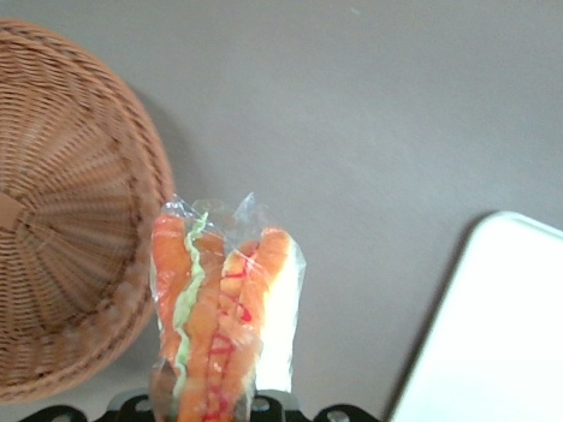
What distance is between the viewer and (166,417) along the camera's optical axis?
0.109 metres

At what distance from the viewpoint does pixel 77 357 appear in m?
0.356

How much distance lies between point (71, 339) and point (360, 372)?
255 millimetres

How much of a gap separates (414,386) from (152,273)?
35.1 centimetres

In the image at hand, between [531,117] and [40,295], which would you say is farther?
[531,117]

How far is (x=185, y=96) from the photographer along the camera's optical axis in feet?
1.297

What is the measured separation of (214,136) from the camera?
1.312 ft

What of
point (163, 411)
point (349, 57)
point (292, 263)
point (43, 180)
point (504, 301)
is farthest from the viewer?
point (504, 301)

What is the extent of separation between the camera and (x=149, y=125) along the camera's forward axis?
339 millimetres

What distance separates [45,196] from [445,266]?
13.82 inches

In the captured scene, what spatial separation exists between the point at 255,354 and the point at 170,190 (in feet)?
0.765

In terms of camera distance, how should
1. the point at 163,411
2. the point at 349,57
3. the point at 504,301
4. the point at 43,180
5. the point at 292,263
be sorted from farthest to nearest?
the point at 504,301, the point at 349,57, the point at 43,180, the point at 292,263, the point at 163,411

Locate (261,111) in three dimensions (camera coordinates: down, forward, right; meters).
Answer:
(-0.086, 0.403, -0.018)

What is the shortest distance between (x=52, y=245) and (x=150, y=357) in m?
0.130

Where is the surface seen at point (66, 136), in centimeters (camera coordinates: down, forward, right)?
(-6.1, 36.9, -17.5)

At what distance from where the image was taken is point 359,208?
417 millimetres

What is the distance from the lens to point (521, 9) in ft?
1.372

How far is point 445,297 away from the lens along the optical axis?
427 mm

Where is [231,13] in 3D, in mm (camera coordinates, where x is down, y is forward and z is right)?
(-167, 394, -43)

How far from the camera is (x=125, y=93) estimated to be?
0.334m

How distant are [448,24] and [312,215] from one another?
0.202m

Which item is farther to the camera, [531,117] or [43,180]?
[531,117]

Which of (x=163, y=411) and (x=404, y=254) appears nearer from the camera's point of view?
(x=163, y=411)
